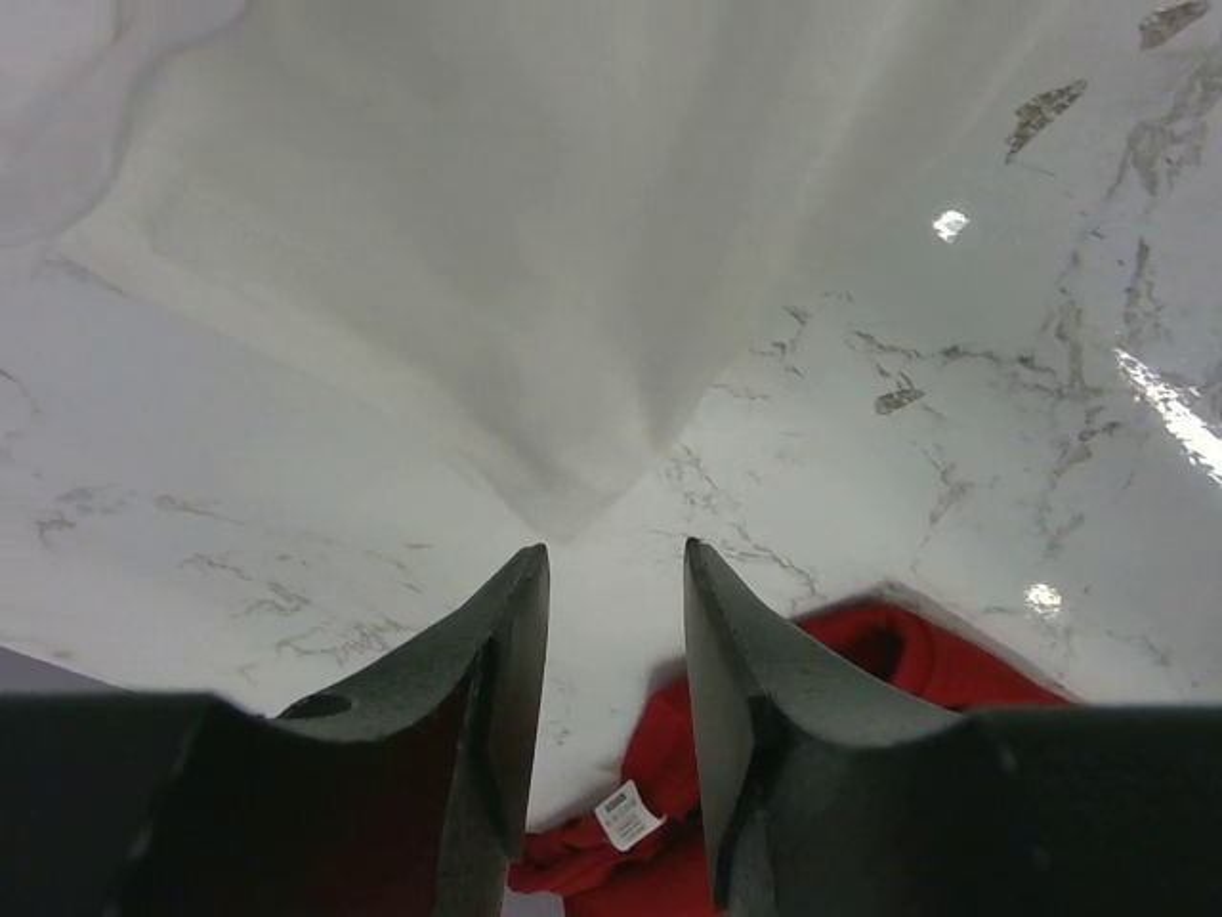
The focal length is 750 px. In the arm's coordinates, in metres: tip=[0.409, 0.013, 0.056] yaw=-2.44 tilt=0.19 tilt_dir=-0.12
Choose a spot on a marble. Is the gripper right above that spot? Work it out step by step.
Marble: at (969, 428)
Going straight down, the gripper lands at: (637, 423)
Gap right in the image ≈ 0.076 m
Gap up in the image ≈ 0.003 m
Image right, in the arm's axes = (cos(yaw), sin(yaw)) = (cos(-2.44), sin(-2.44)) = (-0.764, -0.645)
Image up, in the arm's axes = (-sin(yaw), cos(yaw)) = (0.645, -0.764)
Move = gap right · image right + gap up · image up = 0.076 · (-0.764, -0.645) + 0.003 · (0.645, -0.764) = (-0.056, -0.051) m
Target = tip + move = (0.409, 0.013) + (-0.056, -0.051) = (0.353, -0.038) m
Length of the move = √((-0.056)² + (-0.051)²) = 0.076 m
Lined up (within 0.02 m)? 0.076 ≥ 0.02, so no
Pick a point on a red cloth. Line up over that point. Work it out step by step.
Red cloth: at (569, 860)
Going straight down, the gripper lands at: (637, 423)
Gap right in the image ≈ -0.027 m
Gap up in the image ≈ -0.243 m
Image right, in the arm's axes = (cos(yaw), sin(yaw)) = (cos(-2.44), sin(-2.44)) = (-0.764, -0.645)
Image up, in the arm's axes = (-sin(yaw), cos(yaw)) = (0.645, -0.764)
Move = gap right · image right + gap up · image up = -0.027 · (-0.764, -0.645) + (-0.243) · (0.645, -0.764) = (-0.136, 0.203) m
Target = tip + move = (0.409, 0.013) + (-0.136, 0.203) = (0.273, 0.216) m
Length of the move = √((-0.136)² + 0.203²) = 0.244 m
Lined up before the move (within 0.02 m)? 0.244 ≥ 0.02, so no
